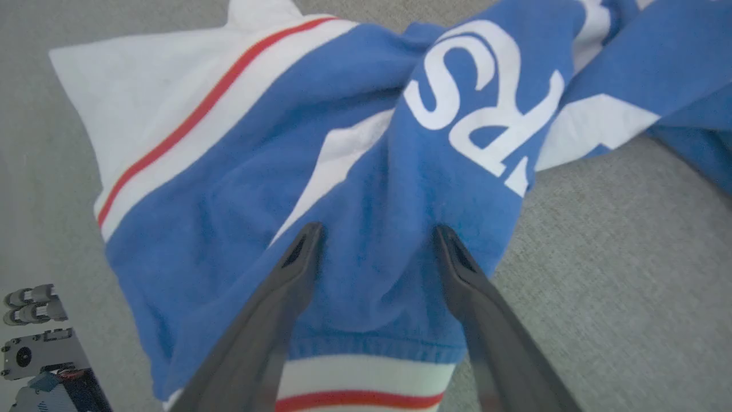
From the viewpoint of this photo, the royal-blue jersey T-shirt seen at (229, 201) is 12.1 cm away.
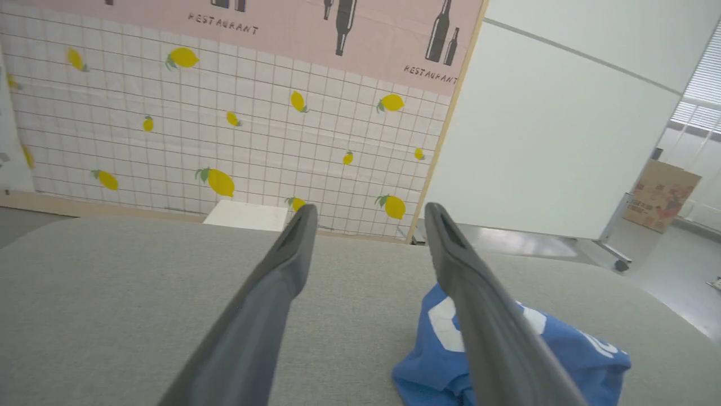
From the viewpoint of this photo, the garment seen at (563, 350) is 19.1 cm away.
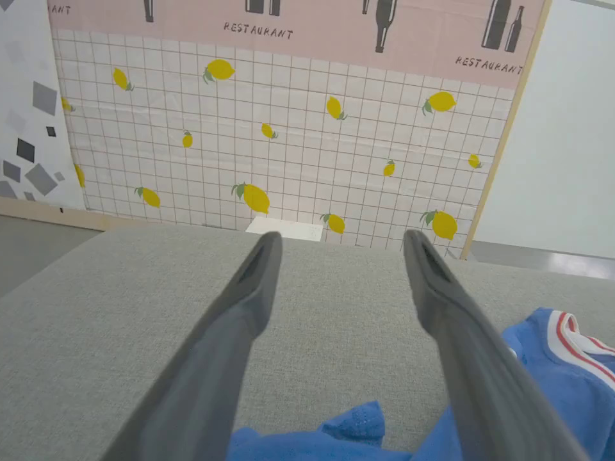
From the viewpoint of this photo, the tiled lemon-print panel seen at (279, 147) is 89.5 cm away.
